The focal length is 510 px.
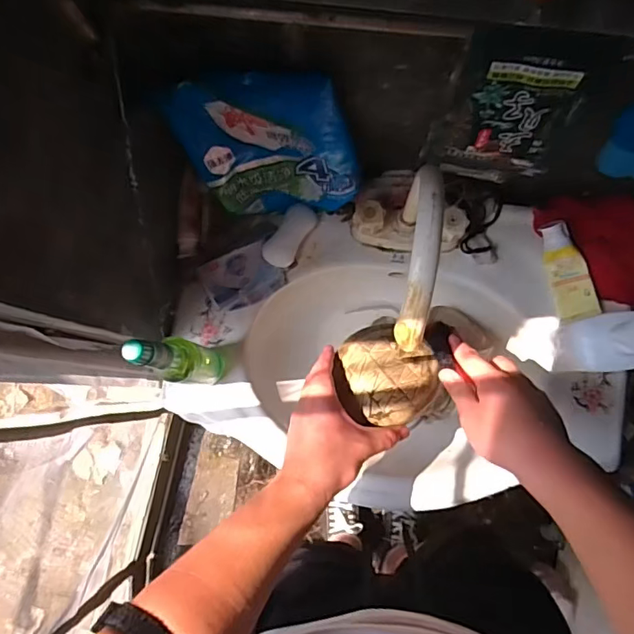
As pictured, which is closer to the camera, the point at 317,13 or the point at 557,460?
the point at 317,13

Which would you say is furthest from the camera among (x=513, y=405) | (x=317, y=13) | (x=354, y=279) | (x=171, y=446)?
(x=171, y=446)

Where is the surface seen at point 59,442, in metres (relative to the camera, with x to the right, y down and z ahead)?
(-0.727, 0.354, 1.448)

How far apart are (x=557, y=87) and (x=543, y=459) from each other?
0.28 m

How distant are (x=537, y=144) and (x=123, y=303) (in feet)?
1.36

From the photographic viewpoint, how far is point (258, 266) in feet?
2.21

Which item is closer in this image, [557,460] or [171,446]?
[557,460]

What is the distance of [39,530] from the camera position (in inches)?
56.74

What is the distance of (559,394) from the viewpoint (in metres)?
0.64

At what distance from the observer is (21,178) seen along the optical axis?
35.9 cm

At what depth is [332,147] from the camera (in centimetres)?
54.4

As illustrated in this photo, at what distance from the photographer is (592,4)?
0.20 metres

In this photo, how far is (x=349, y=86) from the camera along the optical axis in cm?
48.9

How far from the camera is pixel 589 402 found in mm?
626

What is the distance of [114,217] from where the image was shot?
48.2 centimetres

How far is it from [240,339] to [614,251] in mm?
472

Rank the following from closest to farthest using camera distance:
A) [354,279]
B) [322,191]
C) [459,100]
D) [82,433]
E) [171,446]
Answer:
1. [459,100]
2. [322,191]
3. [354,279]
4. [171,446]
5. [82,433]

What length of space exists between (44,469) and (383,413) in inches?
50.67

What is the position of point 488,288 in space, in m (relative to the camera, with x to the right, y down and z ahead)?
(0.223, -0.036, 0.664)

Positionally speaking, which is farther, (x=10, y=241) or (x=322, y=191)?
(x=322, y=191)

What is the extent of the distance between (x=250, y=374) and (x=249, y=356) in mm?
24

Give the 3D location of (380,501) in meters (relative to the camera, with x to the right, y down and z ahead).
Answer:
(0.078, 0.225, 0.625)

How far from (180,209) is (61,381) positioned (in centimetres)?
27.3
